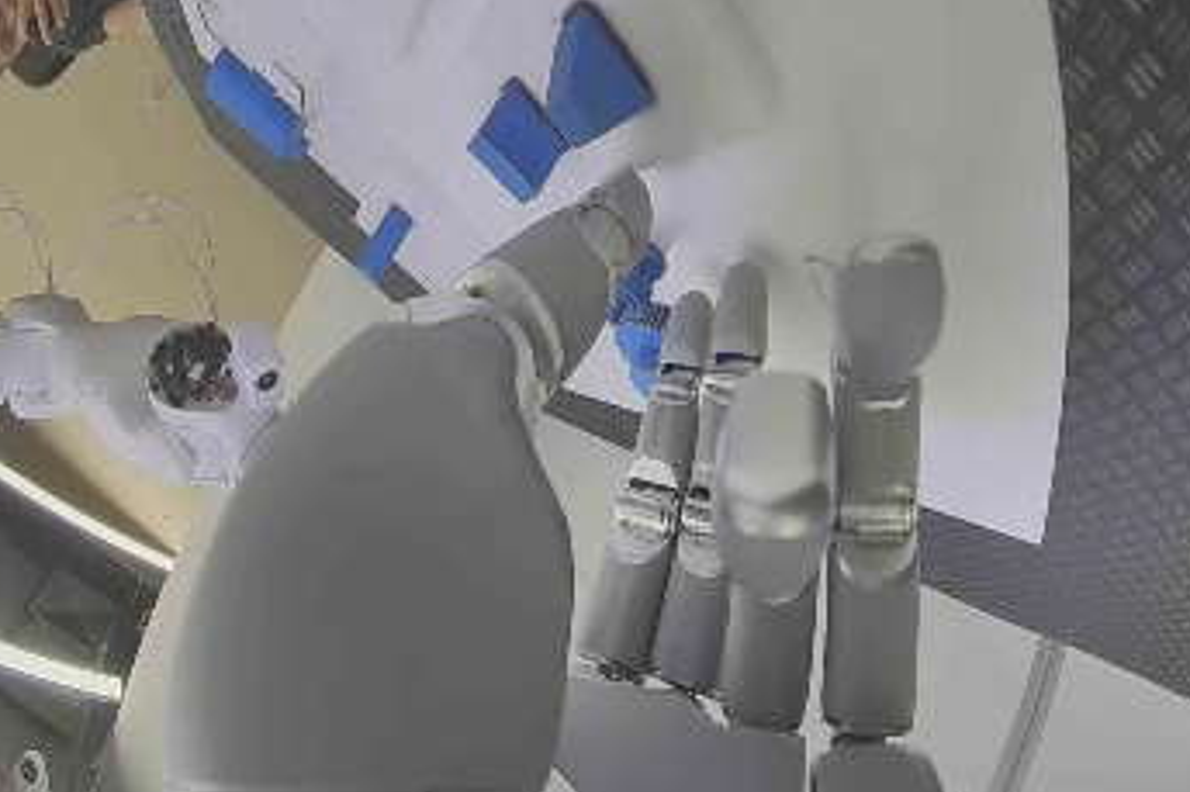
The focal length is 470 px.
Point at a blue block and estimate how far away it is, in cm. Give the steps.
Pixel: (600, 84)
Endpoints: (559, 40), (616, 126)
Apparent size = sqrt((616 - 559)^2 + (126 - 40)^2) = 103 px
Physical size: about 1.8 cm
Distance from the camera = focal length * physical size / apparent size = 470 * 1.8 / 103 = 8.2 cm
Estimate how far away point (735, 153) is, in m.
0.10
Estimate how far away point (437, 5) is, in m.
0.11
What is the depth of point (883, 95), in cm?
6.5
